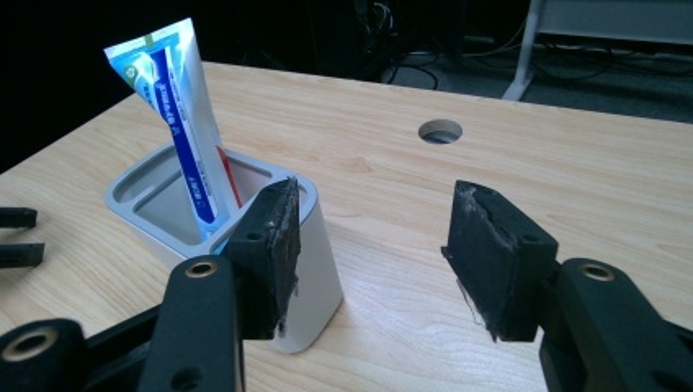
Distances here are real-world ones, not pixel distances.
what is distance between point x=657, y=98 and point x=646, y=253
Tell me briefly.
That's roughly 157.0 cm.
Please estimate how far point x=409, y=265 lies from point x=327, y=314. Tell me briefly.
Straight line: 7.9 cm.
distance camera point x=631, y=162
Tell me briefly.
Close to 33.1 cm.
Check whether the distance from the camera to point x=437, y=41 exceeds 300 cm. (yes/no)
no
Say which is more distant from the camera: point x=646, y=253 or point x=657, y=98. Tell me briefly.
Point x=657, y=98 is more distant.
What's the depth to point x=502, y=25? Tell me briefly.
The camera is 182.8 cm from point x=502, y=25.
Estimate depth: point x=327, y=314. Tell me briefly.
Maybe 26.0 cm.
